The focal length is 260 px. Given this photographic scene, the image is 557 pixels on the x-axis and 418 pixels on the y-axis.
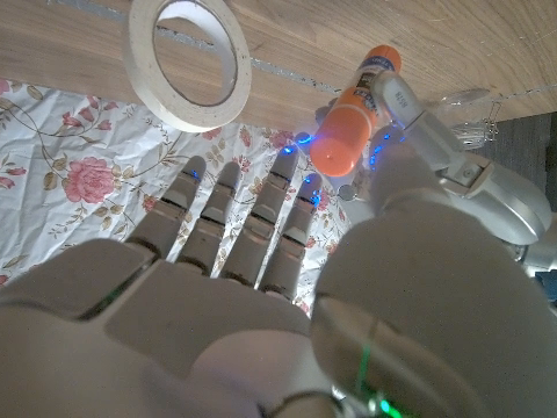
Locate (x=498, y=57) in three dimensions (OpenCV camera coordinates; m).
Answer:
(0.288, -0.185, 0.382)

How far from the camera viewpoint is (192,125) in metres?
0.219

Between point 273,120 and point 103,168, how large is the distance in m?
0.376

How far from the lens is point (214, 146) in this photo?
592 mm

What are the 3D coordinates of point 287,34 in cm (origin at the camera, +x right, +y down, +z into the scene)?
(0.8, -18.1, 30.0)

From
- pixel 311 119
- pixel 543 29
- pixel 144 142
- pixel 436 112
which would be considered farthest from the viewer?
pixel 311 119

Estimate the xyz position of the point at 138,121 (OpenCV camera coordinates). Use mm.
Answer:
(-276, -159, 490)

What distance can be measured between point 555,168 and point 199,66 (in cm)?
198.1

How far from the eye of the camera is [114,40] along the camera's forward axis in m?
0.287

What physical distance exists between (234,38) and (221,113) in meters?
0.066

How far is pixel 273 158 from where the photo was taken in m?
0.691

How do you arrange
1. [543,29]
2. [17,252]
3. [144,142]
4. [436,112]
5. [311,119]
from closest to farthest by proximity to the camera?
1. [543,29]
2. [17,252]
3. [144,142]
4. [436,112]
5. [311,119]

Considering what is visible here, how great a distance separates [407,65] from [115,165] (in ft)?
1.664

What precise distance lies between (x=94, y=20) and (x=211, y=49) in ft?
0.403

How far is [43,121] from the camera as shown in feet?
1.306

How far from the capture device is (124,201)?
48.3 cm

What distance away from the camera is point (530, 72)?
43.6 centimetres

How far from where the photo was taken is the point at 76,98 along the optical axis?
42.6cm

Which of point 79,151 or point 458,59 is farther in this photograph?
point 79,151

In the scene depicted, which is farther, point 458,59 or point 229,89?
point 458,59

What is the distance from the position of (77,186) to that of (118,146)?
98 mm

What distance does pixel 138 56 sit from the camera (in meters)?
0.185

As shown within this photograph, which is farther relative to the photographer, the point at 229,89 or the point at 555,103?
the point at 555,103
